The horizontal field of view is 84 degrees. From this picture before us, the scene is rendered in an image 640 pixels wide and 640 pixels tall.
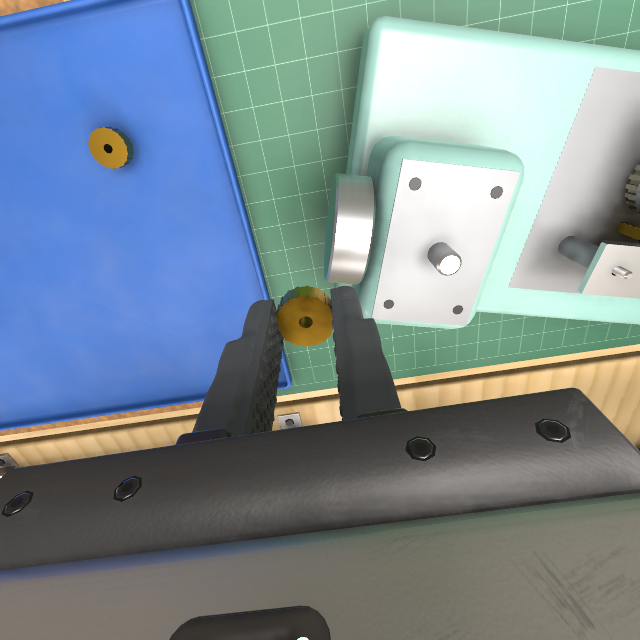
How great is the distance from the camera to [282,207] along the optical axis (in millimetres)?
268

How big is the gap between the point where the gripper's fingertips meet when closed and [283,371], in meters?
0.197

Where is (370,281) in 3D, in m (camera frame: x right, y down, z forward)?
(0.028, -0.021, 0.195)

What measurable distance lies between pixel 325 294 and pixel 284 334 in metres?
0.024

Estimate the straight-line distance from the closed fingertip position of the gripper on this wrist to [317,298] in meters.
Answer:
0.015

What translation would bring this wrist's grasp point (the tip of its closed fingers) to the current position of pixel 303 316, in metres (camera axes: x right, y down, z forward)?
(-0.001, 0.001, -0.009)

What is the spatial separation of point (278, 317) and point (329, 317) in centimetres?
2.1

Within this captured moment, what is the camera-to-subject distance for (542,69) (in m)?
0.196

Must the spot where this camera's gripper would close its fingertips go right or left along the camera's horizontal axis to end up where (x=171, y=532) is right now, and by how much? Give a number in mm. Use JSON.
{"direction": "left", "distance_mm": 16}

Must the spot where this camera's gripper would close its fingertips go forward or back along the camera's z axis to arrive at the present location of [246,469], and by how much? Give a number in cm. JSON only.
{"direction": "back", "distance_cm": 9.2}

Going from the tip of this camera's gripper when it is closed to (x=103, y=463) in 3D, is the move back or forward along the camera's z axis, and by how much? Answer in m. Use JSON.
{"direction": "back", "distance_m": 0.085}

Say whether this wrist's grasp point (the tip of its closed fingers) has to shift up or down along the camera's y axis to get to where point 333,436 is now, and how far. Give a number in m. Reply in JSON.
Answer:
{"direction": "down", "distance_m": 0.023}

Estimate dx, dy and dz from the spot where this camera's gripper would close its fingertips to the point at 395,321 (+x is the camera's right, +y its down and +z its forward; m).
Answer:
(0.050, 0.004, 0.054)

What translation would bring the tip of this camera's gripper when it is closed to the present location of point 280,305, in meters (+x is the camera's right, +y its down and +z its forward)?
(-0.010, -0.003, -0.010)

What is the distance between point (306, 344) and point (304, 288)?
24mm

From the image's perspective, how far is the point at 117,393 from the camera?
1.150ft

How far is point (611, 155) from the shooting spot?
8.59 inches

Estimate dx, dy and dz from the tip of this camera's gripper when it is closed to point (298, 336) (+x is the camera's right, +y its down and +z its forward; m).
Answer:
(-0.003, 0.010, -0.004)

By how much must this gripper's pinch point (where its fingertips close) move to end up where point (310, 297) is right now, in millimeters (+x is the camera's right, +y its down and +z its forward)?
(2, -6, -13)

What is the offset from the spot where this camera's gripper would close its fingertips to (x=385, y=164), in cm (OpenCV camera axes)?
(3.7, -7.1, 1.6)
